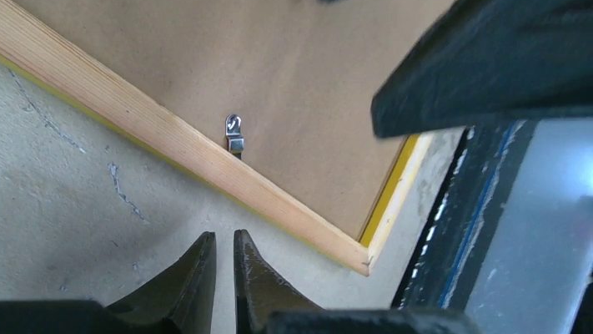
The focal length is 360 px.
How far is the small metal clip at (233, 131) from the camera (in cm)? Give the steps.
Real size ≈ 1.9 cm
Edge pixels: (231, 114), (237, 157)
Size in the image = √((237 - 231)² + (157 - 114)²) = 43 px
Distance = focal length · real size / size in the image = 360 · 1.9 / 43 = 15.9 cm
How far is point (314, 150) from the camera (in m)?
0.190
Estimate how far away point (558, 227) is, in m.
0.479
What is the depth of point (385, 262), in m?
0.265
